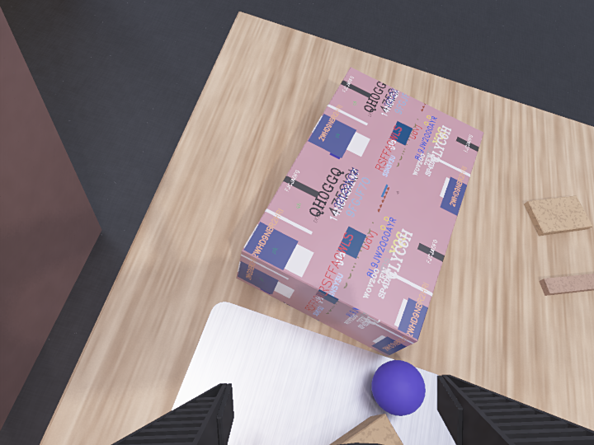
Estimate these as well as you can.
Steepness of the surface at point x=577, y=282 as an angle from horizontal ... 0°
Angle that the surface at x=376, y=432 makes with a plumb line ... 90°
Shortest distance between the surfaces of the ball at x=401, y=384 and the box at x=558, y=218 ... 7.9 inches
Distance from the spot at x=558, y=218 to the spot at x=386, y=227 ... 8.3 inches
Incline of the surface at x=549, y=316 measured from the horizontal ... 0°
